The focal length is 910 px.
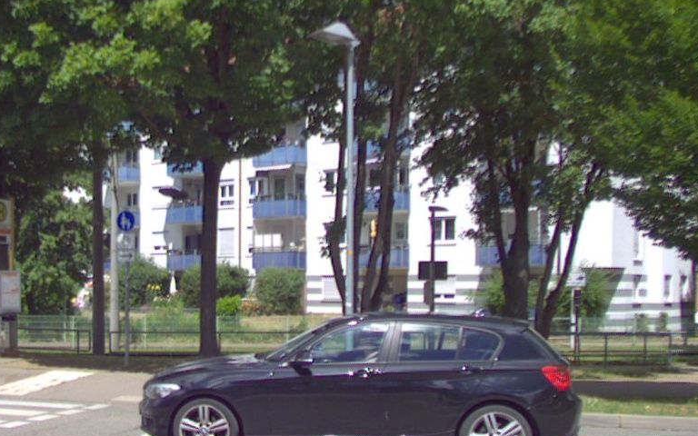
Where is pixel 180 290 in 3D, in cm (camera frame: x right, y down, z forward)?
(-993, 408, 5327)

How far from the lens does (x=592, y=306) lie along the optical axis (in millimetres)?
40792

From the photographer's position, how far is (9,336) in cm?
1823

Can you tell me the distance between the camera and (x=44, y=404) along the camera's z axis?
40.9 ft

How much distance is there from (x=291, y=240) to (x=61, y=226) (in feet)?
56.3

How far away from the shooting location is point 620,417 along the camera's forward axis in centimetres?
873

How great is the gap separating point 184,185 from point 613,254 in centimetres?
2418

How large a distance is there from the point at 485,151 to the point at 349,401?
12.3 m

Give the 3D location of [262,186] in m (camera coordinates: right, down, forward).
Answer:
(-4.82, -1.72, 50.88)

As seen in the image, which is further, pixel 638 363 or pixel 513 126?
pixel 513 126

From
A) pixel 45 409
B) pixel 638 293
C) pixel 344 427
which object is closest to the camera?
pixel 344 427

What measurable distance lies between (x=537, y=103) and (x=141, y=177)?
40.8 m

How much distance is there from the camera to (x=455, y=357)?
874 cm

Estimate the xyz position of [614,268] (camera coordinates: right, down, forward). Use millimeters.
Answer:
(11176, 2251, 43189)

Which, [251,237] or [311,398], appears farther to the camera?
[251,237]

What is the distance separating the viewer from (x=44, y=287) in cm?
3212

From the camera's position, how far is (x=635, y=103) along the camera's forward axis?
13309mm

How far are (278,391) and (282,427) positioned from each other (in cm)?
38

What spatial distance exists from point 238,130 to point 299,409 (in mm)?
12304

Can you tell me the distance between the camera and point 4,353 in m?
18.7

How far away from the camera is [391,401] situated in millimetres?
8510

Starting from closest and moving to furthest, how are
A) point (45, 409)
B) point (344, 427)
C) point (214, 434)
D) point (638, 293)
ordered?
point (344, 427) → point (214, 434) → point (45, 409) → point (638, 293)
